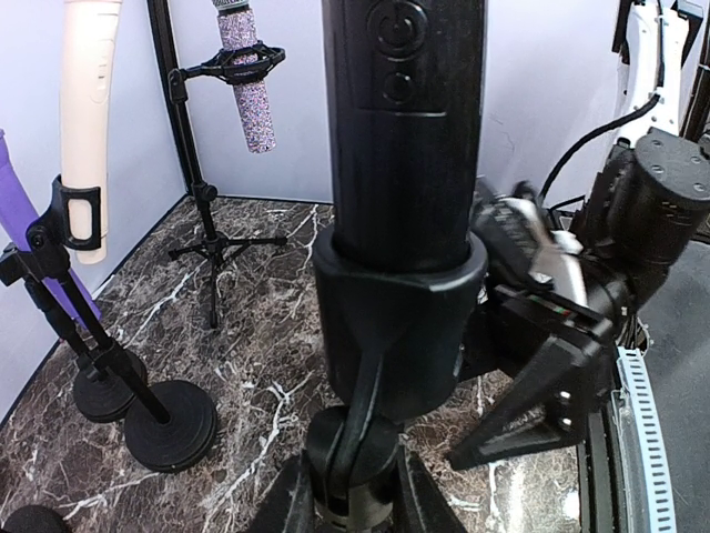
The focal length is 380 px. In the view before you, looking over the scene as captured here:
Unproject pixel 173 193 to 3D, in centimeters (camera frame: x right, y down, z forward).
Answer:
(-37.0, -15.9, 75.2)

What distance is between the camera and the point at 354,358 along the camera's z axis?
0.089 m

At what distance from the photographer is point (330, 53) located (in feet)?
0.205

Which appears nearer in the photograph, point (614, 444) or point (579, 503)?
point (579, 503)

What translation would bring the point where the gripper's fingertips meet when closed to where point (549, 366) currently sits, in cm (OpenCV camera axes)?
(9.1, -0.9, 6.1)

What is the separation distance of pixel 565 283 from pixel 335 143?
163mm

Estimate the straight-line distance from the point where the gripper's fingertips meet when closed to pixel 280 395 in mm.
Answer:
336

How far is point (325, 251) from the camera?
0.087 meters

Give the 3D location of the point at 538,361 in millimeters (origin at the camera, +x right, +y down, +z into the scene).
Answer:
(90, 44, 159)

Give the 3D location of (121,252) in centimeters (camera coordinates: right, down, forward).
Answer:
(-41.3, -2.8, 61.9)

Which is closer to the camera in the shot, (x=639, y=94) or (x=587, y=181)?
(x=639, y=94)

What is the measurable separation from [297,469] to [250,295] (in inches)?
18.43

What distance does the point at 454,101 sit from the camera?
0.060 meters

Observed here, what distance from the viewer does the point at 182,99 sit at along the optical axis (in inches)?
15.15

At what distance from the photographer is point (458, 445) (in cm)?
16.3

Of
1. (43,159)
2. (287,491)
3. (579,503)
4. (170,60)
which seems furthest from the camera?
(170,60)

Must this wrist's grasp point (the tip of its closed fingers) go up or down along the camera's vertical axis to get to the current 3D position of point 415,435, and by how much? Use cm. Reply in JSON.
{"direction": "down", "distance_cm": 11.9}

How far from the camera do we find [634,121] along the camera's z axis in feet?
0.761

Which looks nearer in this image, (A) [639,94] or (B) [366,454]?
(B) [366,454]

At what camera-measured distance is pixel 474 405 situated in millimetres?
386

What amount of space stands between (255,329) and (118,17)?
39.6cm

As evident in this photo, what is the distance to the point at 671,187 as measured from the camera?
141 mm

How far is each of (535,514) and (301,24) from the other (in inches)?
30.09

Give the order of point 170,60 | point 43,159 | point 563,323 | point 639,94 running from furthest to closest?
point 170,60 > point 43,159 > point 639,94 > point 563,323

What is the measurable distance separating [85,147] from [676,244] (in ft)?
1.131

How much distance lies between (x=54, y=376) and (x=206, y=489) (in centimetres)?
29.4

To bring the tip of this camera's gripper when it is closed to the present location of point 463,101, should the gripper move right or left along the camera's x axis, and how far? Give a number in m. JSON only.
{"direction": "right", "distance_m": 0.018}
